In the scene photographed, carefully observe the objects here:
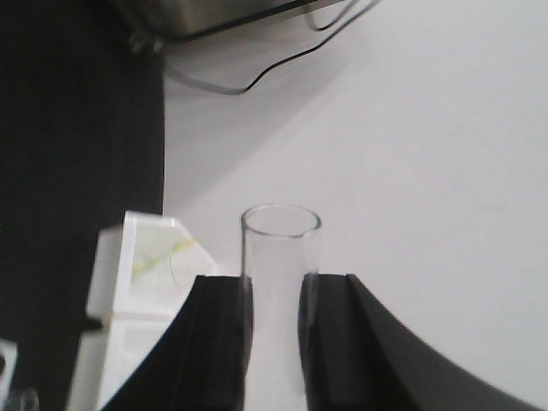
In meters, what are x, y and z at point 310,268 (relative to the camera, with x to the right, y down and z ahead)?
(0.010, 0.021, 0.117)

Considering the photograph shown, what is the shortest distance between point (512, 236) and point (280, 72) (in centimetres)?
59.8

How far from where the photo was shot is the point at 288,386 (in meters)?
0.10

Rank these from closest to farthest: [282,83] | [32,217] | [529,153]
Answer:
[32,217] → [529,153] → [282,83]

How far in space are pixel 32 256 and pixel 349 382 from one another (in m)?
0.52

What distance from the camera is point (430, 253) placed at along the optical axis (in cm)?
72.2

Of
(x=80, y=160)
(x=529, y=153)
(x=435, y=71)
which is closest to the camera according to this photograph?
(x=80, y=160)

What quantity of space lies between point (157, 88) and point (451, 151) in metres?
0.70

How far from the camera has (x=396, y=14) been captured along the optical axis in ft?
3.31

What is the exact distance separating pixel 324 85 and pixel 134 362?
0.69m

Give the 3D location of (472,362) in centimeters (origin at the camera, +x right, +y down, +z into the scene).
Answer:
(29.3, 25.3, 63.3)

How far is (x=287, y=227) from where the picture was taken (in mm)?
120

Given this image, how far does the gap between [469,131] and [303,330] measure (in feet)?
2.68

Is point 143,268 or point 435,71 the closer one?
point 143,268

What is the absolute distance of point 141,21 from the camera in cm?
93.1

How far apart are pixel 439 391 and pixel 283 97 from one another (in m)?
0.93

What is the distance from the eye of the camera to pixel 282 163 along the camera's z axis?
875 mm

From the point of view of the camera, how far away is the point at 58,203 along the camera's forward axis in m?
0.58

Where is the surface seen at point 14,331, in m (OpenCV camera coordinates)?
(-0.276, 0.148, 0.452)

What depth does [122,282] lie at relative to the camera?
0.57 m

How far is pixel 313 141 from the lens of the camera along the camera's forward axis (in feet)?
2.90

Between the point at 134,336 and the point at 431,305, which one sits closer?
the point at 134,336

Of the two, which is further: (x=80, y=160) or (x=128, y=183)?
(x=128, y=183)
